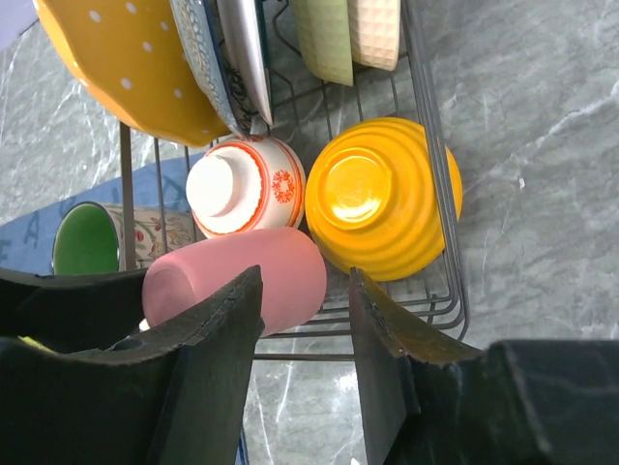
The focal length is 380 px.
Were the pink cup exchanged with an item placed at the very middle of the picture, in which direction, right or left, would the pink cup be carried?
Right.
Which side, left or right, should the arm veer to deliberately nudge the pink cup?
Left.
